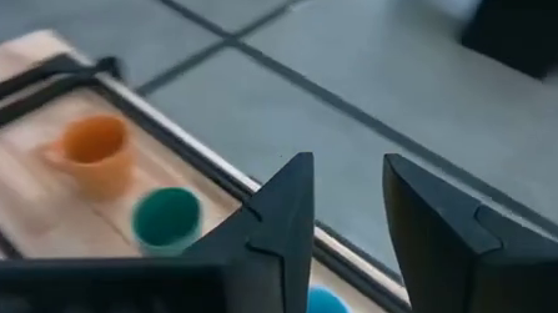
> Pulling the mug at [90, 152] toward the side edge of the photo it's farthest from: right or left?
Right
> Which of the mug or the green cup would a wiper moving upward from the image's bottom border reach sooner?
The green cup
